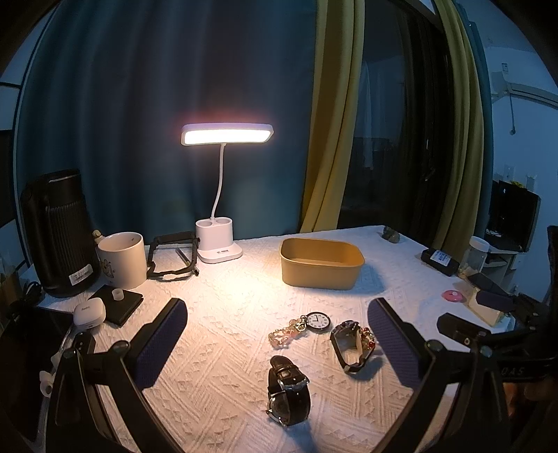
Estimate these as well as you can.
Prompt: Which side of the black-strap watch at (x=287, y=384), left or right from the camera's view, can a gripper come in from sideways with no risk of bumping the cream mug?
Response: right

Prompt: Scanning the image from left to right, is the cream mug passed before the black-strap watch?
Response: yes

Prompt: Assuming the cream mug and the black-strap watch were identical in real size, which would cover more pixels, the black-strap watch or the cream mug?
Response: the black-strap watch

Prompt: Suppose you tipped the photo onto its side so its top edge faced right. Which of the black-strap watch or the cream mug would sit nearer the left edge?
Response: the black-strap watch

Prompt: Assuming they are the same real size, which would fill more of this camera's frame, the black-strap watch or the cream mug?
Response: the black-strap watch

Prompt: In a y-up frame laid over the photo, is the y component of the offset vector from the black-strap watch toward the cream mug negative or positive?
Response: positive

